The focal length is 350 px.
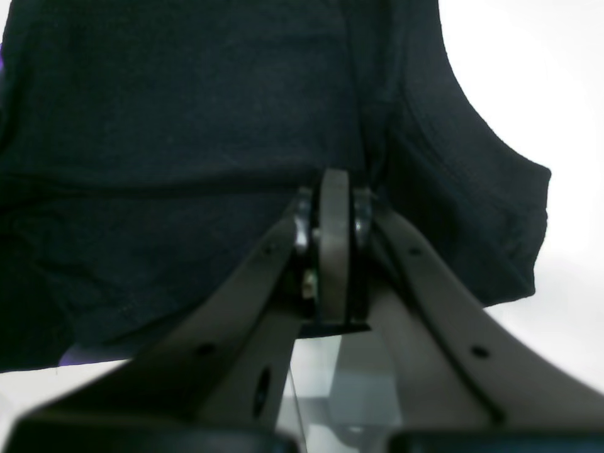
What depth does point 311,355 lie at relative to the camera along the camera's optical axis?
0.584 ft

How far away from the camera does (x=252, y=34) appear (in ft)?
0.533

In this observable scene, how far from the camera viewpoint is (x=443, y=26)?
0.155m

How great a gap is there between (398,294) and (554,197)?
0.117 m

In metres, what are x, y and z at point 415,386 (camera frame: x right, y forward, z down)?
(0.024, 0.070, 0.034)

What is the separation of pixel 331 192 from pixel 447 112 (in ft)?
0.259

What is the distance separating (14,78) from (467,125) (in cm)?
21.8

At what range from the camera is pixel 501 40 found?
14.8 centimetres

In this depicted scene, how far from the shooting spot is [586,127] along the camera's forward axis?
13.9 cm

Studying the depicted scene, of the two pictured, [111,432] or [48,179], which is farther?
[48,179]

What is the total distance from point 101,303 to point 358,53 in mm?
175

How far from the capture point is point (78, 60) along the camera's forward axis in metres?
0.180

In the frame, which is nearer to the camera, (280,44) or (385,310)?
(385,310)

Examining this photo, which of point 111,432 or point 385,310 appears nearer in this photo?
point 111,432

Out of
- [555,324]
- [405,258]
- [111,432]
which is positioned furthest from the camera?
[555,324]

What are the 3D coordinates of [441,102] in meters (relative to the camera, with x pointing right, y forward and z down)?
(0.062, 0.147, -0.055)

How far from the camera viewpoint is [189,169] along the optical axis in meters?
0.171

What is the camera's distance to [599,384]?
0.141 m

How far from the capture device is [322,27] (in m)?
0.155

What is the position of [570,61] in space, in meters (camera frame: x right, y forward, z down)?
(0.120, 0.141, -0.074)

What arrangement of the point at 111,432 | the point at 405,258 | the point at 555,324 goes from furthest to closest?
the point at 555,324 → the point at 405,258 → the point at 111,432
